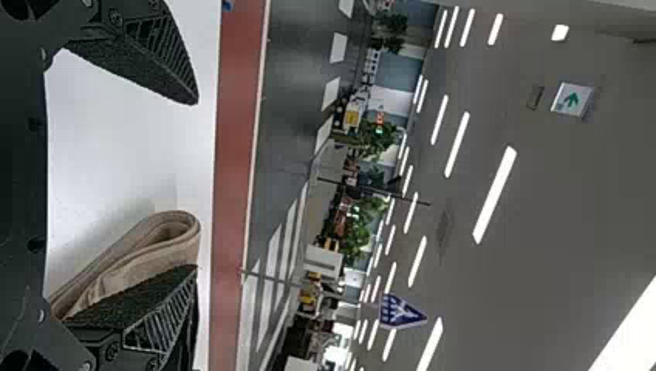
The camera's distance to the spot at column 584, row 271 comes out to 2.32 metres.
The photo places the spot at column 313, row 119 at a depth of 6.10 metres.
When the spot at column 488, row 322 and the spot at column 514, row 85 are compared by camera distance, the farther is the spot at column 514, row 85.
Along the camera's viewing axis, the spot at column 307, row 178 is 6.81 metres out.
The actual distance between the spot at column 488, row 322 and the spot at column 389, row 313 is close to 1.16 metres.
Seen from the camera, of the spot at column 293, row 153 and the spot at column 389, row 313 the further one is the spot at column 293, row 153.
